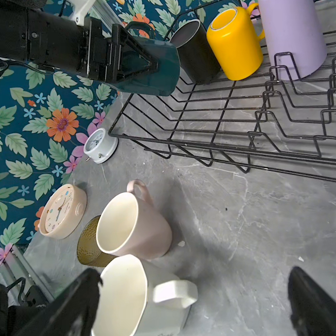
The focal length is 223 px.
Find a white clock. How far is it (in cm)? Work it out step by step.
Position in the image: (100, 146)
Edge pixels: (90, 158), (109, 135)
Apparent span = sqrt((109 - 90)**2 + (158 - 135)**2) = 30 px
Physical span ~ 7.5 cm
Distance = focal length * physical span / apparent span = 223 * 7.5 / 30 = 55.8 cm
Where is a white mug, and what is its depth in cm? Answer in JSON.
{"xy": [133, 302], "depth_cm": 28.0}
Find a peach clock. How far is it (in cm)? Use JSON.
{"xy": [61, 211], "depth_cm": 55.0}
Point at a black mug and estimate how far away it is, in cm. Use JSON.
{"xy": [196, 51], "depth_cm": 44.5}
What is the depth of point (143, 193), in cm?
38.4
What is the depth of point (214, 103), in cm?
48.3
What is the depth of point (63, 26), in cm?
26.0
